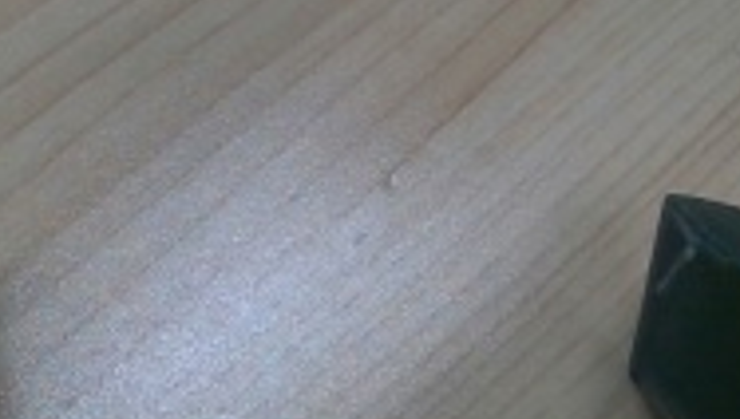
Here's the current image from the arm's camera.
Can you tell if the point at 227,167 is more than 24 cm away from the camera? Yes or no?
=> no
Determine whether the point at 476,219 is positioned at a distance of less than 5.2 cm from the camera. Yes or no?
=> no
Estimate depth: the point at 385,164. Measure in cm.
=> 11.8 cm
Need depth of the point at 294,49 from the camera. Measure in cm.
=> 12.4 cm
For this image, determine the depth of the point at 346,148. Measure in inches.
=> 4.6 in
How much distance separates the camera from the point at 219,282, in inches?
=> 4.2 in
